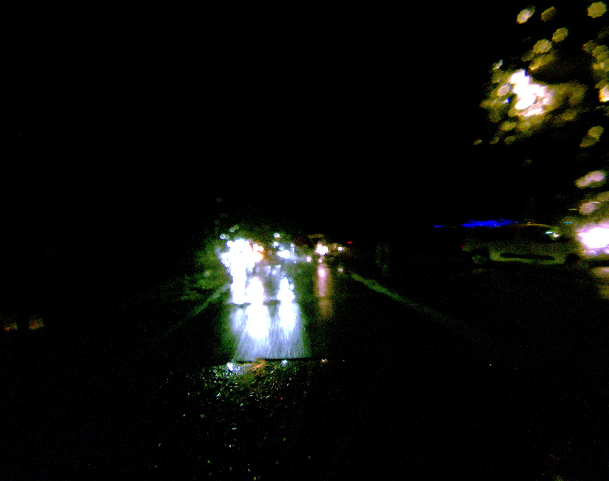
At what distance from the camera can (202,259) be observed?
59.6 feet

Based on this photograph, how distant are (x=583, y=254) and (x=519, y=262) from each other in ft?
6.02

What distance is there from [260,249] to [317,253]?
164 inches

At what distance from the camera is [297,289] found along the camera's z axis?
776 cm

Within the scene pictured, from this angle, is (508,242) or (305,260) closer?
(508,242)

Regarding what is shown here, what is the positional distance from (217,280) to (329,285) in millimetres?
4617

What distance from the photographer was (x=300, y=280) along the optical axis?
9464 millimetres

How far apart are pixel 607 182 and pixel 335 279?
1128 inches

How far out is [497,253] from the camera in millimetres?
9528

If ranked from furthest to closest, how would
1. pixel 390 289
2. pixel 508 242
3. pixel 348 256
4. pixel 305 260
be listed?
1. pixel 348 256
2. pixel 305 260
3. pixel 508 242
4. pixel 390 289

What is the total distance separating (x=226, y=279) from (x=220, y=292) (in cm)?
231

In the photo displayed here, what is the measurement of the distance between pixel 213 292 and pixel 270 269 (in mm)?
4513

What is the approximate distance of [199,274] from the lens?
11.9 meters

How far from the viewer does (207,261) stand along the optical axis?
17.3 m

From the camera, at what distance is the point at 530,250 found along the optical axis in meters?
8.69

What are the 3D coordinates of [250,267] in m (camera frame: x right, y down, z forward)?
(-3.48, 1.71, 14.60)

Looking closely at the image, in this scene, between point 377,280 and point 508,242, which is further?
point 508,242

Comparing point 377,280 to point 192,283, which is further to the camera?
point 192,283

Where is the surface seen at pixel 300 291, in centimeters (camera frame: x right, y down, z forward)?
(-16, 162, 733)

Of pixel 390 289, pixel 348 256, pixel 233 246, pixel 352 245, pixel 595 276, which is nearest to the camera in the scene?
pixel 390 289

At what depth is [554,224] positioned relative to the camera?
21.7 metres

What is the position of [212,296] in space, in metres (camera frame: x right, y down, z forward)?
(-2.79, 1.67, 6.97)

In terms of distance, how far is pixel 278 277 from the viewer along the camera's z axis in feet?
38.4
